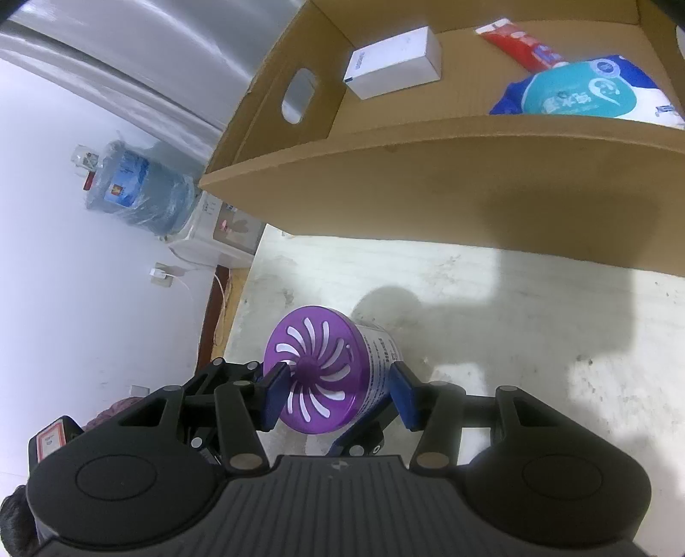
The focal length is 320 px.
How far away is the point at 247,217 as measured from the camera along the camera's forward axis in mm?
1227

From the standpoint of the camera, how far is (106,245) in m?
0.943

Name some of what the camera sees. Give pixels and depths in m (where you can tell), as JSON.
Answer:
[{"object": "white carton", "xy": [393, 61], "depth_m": 0.240}, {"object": "red tube", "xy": [520, 43]}, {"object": "blue wipes pack", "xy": [578, 96], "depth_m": 0.117}]

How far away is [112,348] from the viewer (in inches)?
40.31

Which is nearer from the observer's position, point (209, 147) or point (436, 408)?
point (436, 408)

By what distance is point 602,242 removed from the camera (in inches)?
5.05

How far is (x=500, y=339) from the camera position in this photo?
0.178 meters

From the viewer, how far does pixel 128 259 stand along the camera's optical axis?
1031 millimetres

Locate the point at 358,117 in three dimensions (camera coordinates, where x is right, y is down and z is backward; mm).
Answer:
(13, -188, -300)

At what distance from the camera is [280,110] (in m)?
0.261

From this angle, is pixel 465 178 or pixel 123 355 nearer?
pixel 465 178

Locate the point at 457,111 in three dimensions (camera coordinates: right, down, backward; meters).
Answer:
(0.094, -0.157, -0.229)

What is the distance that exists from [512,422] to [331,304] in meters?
0.204

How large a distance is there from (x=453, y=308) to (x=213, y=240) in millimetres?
1084

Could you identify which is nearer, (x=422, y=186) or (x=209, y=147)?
(x=422, y=186)

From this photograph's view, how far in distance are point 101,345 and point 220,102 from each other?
102.3cm

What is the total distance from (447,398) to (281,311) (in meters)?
0.229

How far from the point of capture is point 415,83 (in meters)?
0.261
